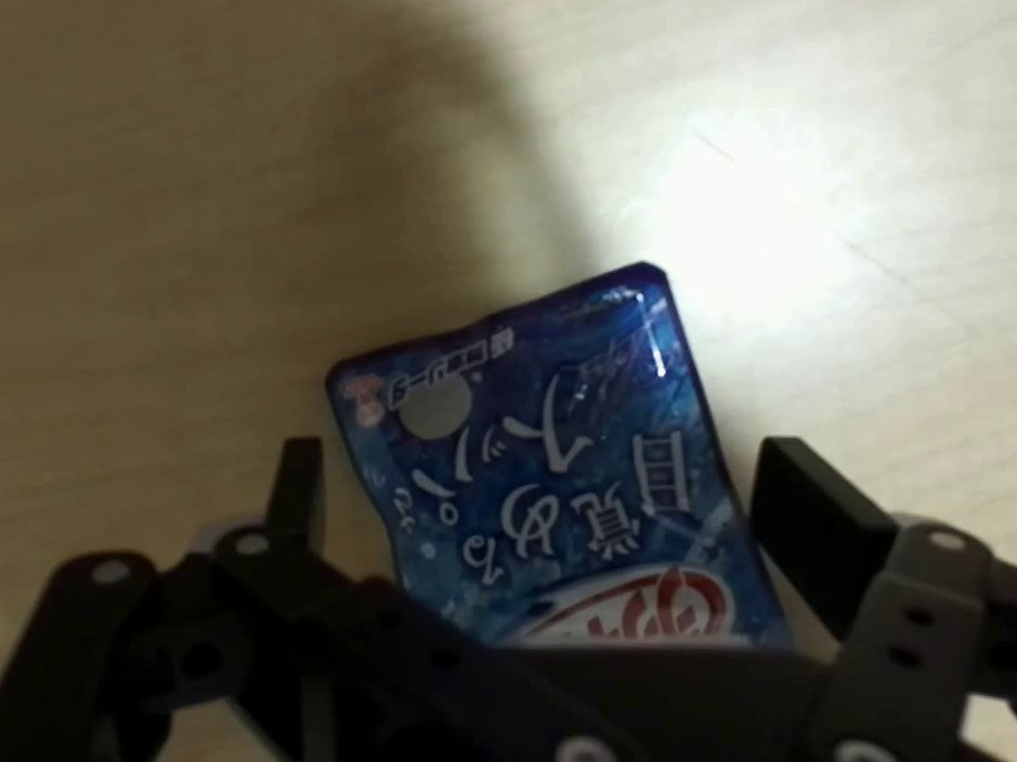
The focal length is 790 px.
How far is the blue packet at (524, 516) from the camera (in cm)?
17.9
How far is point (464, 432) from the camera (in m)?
0.187
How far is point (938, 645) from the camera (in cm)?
8.8
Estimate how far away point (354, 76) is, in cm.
20.3
